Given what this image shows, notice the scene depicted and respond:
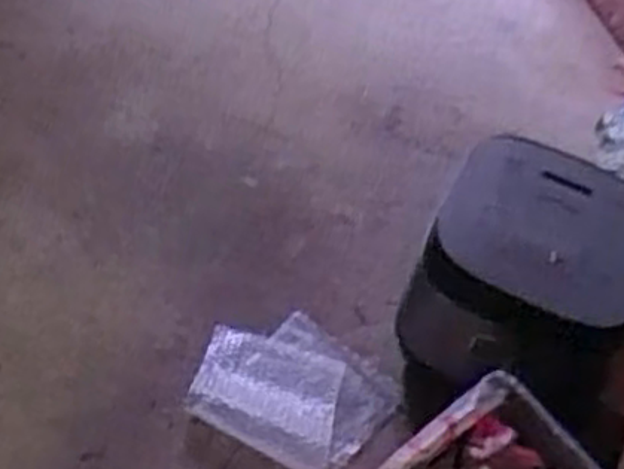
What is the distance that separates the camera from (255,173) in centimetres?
149.7

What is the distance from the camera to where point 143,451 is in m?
1.14

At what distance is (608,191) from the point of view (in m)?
1.24

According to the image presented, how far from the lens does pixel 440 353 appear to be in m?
1.26

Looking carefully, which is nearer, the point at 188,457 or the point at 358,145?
the point at 188,457

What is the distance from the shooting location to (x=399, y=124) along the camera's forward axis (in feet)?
5.30

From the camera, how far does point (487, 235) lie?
1.27m

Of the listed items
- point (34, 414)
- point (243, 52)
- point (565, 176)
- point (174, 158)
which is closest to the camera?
point (34, 414)

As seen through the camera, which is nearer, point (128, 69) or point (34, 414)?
point (34, 414)

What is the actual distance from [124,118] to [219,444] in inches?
23.17

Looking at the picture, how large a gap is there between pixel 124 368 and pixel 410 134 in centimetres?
64.4

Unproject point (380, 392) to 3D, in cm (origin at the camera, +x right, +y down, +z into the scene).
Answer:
(8.7, 20.3, 128.0)

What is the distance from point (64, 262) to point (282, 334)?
310 millimetres

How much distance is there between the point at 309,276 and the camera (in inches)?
54.82

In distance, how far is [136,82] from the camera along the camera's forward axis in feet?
5.12

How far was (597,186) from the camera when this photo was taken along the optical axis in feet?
4.10

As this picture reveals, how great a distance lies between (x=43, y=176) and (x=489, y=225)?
2.080 ft

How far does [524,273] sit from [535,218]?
2.83 inches

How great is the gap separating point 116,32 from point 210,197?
14.52 inches

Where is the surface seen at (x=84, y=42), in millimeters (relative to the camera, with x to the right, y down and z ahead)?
(-375, -317, 1569)

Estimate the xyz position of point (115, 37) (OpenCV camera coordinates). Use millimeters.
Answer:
(-330, -331, 1605)

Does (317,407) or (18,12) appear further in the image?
(18,12)

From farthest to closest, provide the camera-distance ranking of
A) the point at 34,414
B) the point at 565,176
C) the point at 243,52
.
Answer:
the point at 243,52
the point at 565,176
the point at 34,414
